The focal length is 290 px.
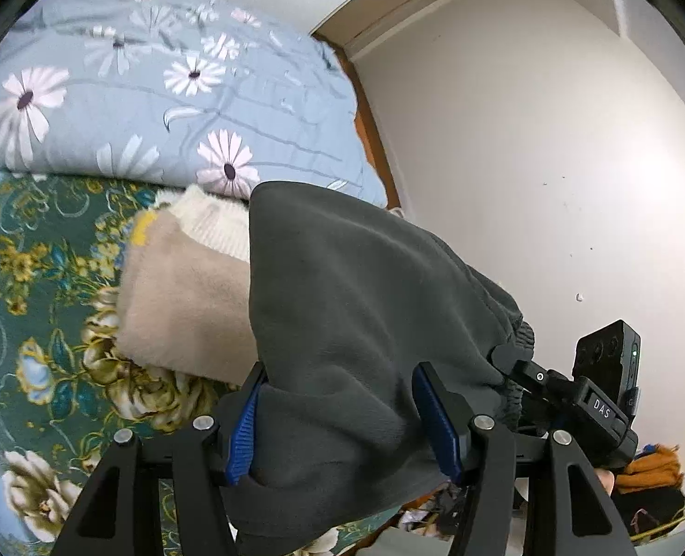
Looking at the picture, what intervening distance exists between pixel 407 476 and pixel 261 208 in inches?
5.76

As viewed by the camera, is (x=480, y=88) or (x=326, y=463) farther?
(x=480, y=88)

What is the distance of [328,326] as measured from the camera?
4.39 inches

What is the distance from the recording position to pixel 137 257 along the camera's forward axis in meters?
0.260

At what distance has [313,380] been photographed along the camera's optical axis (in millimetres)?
102

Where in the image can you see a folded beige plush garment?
(189, 309)

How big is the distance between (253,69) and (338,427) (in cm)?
82.4

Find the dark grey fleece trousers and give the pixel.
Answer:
(355, 300)

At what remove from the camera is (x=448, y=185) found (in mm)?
1657

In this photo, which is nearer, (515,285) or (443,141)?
(515,285)

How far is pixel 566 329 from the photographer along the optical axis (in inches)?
45.38

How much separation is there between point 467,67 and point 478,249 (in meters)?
1.308

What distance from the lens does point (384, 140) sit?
1983mm

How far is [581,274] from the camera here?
1.094 metres

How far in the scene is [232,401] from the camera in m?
0.087

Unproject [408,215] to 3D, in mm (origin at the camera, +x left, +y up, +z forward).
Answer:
(-449, 427, 1870)

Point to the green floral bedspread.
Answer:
(41, 300)

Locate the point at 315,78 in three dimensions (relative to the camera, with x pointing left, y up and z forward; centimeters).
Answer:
(9.3, 68.9, 79.8)

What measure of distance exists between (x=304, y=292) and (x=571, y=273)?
62.81 inches

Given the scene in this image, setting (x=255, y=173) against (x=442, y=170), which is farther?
(x=442, y=170)
